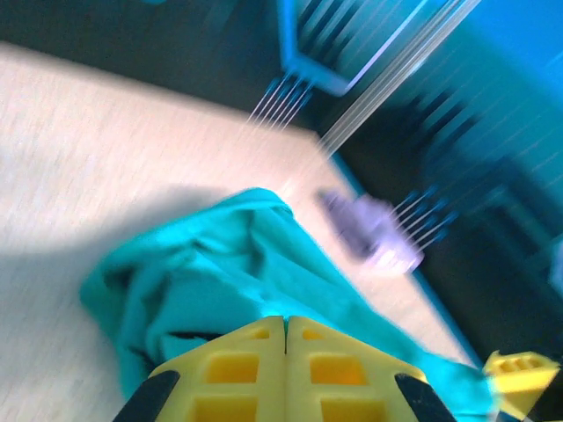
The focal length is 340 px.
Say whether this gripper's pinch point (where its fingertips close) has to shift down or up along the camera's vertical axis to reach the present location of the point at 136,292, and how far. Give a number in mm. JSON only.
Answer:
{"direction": "down", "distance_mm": 31}

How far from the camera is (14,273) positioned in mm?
276

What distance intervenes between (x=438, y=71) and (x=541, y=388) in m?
0.689

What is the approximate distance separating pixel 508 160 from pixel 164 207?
2.127 feet

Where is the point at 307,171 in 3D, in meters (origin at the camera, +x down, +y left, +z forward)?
(-0.084, -0.057, 0.747)

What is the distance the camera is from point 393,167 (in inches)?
32.63

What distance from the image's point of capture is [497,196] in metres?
0.680

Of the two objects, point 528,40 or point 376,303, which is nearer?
point 376,303

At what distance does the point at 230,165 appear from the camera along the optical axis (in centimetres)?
57.8

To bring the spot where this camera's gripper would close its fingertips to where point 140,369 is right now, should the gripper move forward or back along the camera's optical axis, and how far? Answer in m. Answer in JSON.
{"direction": "forward", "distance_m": 0.160}

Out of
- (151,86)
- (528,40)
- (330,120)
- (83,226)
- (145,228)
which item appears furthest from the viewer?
(330,120)

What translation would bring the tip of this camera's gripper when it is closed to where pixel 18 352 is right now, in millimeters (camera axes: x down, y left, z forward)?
(69, 192, 153)

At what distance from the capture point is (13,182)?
324 mm

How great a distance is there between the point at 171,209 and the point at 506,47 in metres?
0.714

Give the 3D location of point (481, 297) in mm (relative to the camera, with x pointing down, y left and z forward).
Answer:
(178, -409, 694)

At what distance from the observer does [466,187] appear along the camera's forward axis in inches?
28.29

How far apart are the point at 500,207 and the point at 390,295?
29.1cm

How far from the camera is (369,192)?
0.871 meters

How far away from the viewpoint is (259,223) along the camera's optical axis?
1.205ft

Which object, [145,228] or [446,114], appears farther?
[446,114]

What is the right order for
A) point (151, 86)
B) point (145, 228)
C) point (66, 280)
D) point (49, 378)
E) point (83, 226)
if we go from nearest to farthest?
point (49, 378), point (66, 280), point (83, 226), point (145, 228), point (151, 86)

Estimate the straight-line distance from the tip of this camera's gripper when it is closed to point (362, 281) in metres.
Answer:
0.534

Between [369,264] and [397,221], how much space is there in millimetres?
222

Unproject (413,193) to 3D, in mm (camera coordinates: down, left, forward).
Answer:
(-39, -308, 794)

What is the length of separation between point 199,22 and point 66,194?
0.332 meters

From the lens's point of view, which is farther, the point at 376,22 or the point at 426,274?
the point at 426,274

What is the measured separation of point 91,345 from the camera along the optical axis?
0.911 ft
